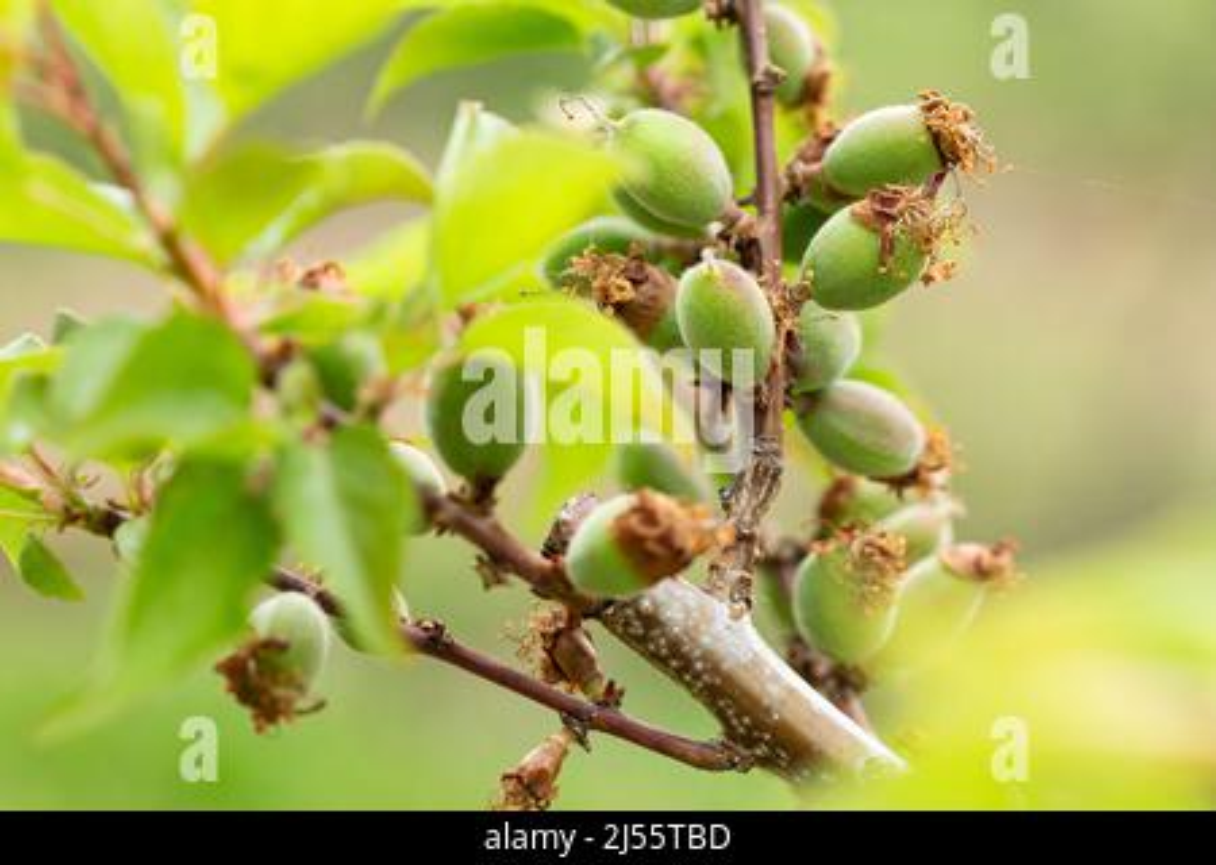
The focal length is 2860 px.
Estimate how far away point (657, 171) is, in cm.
44.7
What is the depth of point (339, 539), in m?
0.342
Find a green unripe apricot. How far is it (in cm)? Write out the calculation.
Location: (479, 414)
Opposite edges: (476, 352), (482, 482)
Span in the image = √((482 − 476)² + (482 − 352)²) = 130 px
True span ≈ 1.8 cm
Distance from the camera = focal length × true span ÷ span in the image = 2860 × 1.8 ÷ 130 = 39.6 cm
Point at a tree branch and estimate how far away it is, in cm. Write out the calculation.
Location: (536, 687)
Opposite edges: (271, 579), (741, 769)
Span in the image = √((741 − 271)² + (769 − 579)²) = 507 px
True span ≈ 7.6 cm
Distance from the camera = focal length × true span ÷ span in the image = 2860 × 7.6 ÷ 507 = 42.9 cm
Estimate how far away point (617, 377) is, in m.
0.379
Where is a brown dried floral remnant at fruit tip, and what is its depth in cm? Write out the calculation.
Location: (914, 225)
Opposite edges: (860, 201), (957, 244)
Span in the image = √((957 − 860)² + (244 − 201)²) = 106 px
True span ≈ 1.7 cm
Distance from the camera = focal length × true span ÷ span in the image = 2860 × 1.7 ÷ 106 = 45.9 cm
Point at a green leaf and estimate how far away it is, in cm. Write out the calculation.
Location: (182, 587)
Opposite edges: (71, 731), (247, 479)
Span in the image = √((247 − 71)² + (731 − 479)²) = 307 px
True span ≈ 3.7 cm
Distance from the camera = focal length × true span ÷ span in the image = 2860 × 3.7 ÷ 307 = 34.5 cm
